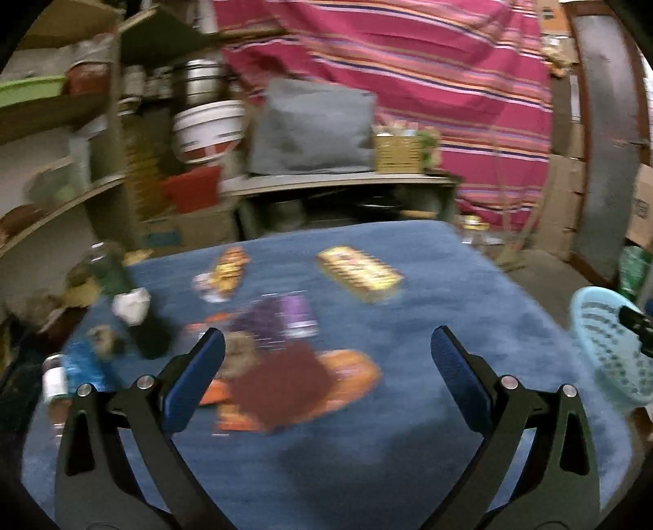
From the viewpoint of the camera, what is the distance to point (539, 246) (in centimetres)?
130.7

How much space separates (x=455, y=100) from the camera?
0.946 m

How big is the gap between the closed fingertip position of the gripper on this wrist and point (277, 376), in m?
0.097

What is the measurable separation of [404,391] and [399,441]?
0.050 metres

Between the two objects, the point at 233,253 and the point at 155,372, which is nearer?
the point at 155,372

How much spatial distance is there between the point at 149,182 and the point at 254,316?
2.739ft

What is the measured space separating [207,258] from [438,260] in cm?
40.1

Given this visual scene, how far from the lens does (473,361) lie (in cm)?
7.4

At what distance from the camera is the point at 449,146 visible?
42.71 inches

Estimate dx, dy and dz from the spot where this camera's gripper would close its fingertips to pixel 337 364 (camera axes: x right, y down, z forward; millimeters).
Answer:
(11, 63, 91)

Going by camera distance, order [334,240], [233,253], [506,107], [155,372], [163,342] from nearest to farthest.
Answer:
[155,372], [163,342], [233,253], [334,240], [506,107]

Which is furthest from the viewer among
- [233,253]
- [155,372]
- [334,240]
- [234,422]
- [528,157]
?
[528,157]

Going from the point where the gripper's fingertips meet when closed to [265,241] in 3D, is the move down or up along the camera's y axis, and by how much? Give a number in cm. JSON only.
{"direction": "up", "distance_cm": 6.8}

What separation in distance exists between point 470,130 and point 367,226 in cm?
107.0

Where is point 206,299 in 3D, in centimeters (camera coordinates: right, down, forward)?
(-17.8, 5.8, 34.0)

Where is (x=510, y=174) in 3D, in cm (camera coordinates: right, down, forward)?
(108.2, -50.4, 112.8)

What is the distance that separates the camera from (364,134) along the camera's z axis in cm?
76.2

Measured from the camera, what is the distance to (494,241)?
4.257 feet

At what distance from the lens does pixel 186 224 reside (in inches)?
27.01

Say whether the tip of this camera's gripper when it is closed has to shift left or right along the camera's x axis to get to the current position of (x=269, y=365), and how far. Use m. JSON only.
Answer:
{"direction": "left", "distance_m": 0.049}

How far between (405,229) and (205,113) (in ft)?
2.727

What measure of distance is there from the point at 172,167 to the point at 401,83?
1.087 meters

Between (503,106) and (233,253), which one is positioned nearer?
(233,253)

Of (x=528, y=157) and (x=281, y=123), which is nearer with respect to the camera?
(x=281, y=123)

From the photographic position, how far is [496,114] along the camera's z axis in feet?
3.251

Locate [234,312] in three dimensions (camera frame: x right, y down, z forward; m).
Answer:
(-0.120, 0.069, 0.311)

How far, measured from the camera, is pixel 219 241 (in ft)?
2.300
